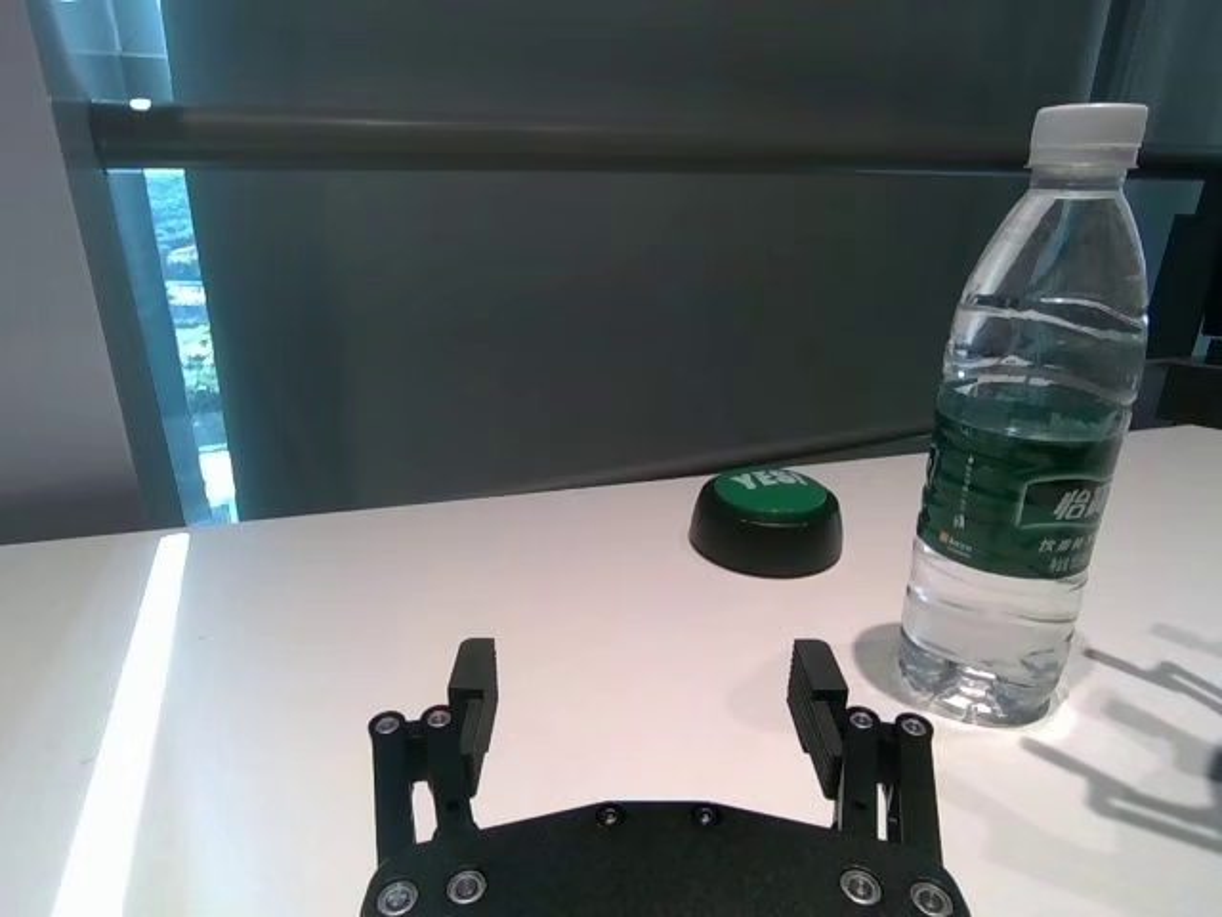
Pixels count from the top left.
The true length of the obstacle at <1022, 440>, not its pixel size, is 21.6 centimeters.
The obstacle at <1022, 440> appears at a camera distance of 24.7 centimeters.
